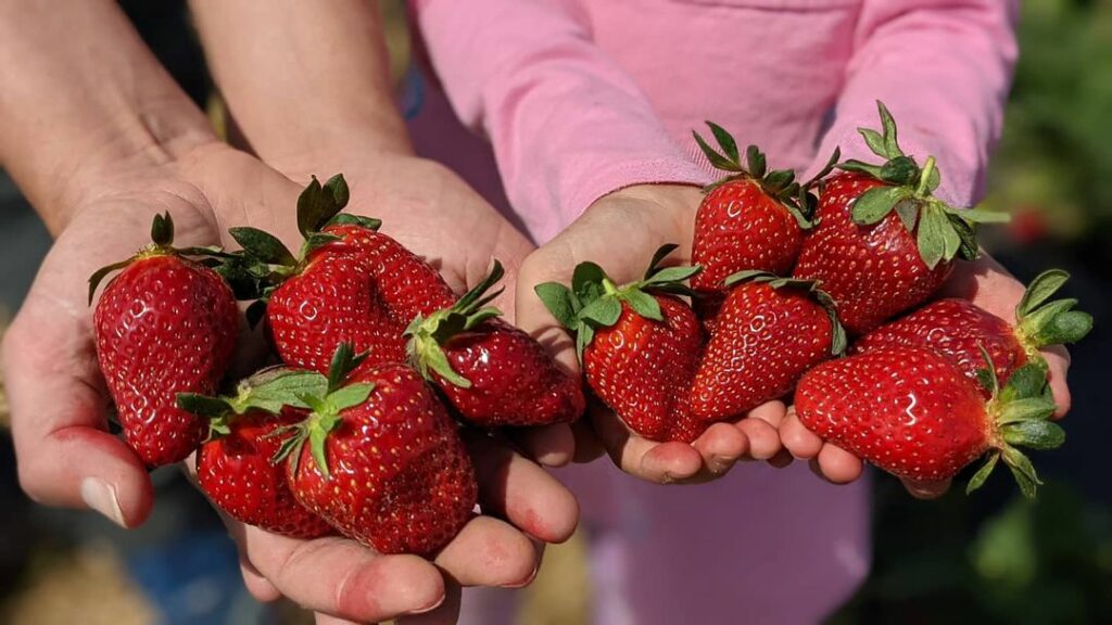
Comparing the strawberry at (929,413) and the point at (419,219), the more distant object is the point at (419,219).
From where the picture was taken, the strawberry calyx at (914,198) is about 45.4 centimeters away.
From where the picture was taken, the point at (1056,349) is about 45.8 centimeters away.
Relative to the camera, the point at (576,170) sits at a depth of 50.7 centimeters.
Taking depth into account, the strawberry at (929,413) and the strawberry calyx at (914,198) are 6.0 centimeters apart.
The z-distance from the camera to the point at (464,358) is 42.6 centimeters.
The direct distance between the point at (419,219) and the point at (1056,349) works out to 18.8 centimeters.
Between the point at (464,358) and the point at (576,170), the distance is 10.1 centimeters.
